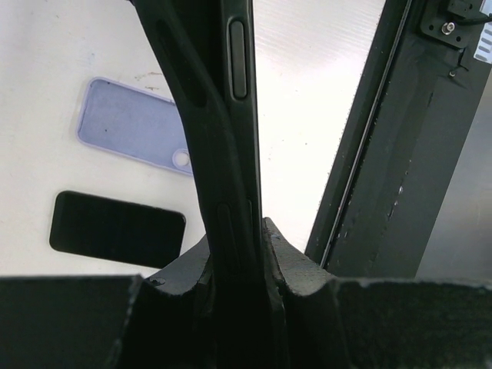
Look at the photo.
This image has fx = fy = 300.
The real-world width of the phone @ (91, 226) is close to 2.7 in.
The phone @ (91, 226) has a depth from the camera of 13.2 in.
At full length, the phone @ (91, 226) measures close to 5.7 in.
